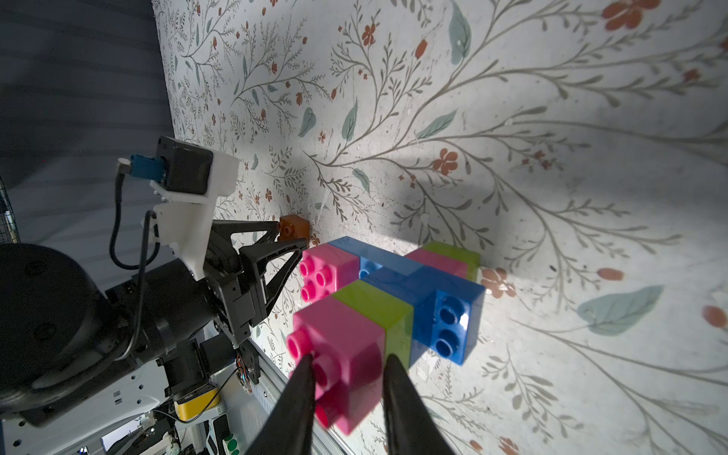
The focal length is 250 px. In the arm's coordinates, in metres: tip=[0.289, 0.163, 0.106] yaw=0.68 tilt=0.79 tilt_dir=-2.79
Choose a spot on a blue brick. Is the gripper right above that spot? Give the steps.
Blue brick: at (375, 258)
Going straight down, the gripper lands at: (355, 368)
Error right in the picture ≈ -0.031 m (measured in the arm's xy plane; from this camera angle, the point appears right of the landing spot)
Error up in the picture ≈ 0.019 m
Picture right, in the arm's axes = (cos(yaw), sin(yaw)) = (cos(0.68), sin(0.68)) = (0.778, 0.629)
Picture up, in the arm's axes = (-sin(yaw), cos(yaw)) = (-0.629, 0.778)
Move = error right * picture right + error up * picture up = -0.031 * (0.778, 0.629) + 0.019 * (-0.629, 0.778) = (-0.036, -0.005) m
New position = tip + move = (0.289, 0.163) + (-0.036, -0.005) = (0.253, 0.158) m
Length of the move = sqrt((-0.036)^2 + (-0.005)^2) = 0.036 m
Lined up (within 0.02 m)? 0.036 >= 0.02, so no
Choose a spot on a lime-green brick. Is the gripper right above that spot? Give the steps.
Lime-green brick: at (388, 311)
Going straight down, the gripper lands at: (355, 368)
Error right in the picture ≈ 0.003 m
Error up in the picture ≈ 0.016 m
Picture right, in the arm's axes = (cos(yaw), sin(yaw)) = (cos(0.68), sin(0.68)) = (0.778, 0.629)
Picture up, in the arm's axes = (-sin(yaw), cos(yaw)) = (-0.629, 0.778)
Move = error right * picture right + error up * picture up = 0.003 * (0.778, 0.629) + 0.016 * (-0.629, 0.778) = (-0.008, 0.014) m
New position = tip + move = (0.289, 0.163) + (-0.008, 0.014) = (0.281, 0.177) m
Length of the move = sqrt((-0.008)^2 + 0.014^2) = 0.016 m
Lined up (within 0.02 m)? 0.016 < 0.02, so yes
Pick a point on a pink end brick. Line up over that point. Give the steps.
Pink end brick: at (330, 266)
Going straight down, the gripper lands at: (355, 368)
Error right in the picture ≈ -0.046 m
Error up in the picture ≈ 0.016 m
Picture right, in the arm's axes = (cos(yaw), sin(yaw)) = (cos(0.68), sin(0.68)) = (0.778, 0.629)
Picture up, in the arm's axes = (-sin(yaw), cos(yaw)) = (-0.629, 0.778)
Move = error right * picture right + error up * picture up = -0.046 * (0.778, 0.629) + 0.016 * (-0.629, 0.778) = (-0.046, -0.016) m
New position = tip + move = (0.289, 0.163) + (-0.046, -0.016) = (0.243, 0.147) m
Length of the move = sqrt((-0.046)^2 + (-0.016)^2) = 0.049 m
Lined up before moving (within 0.02 m)? 0.049 >= 0.02, so no
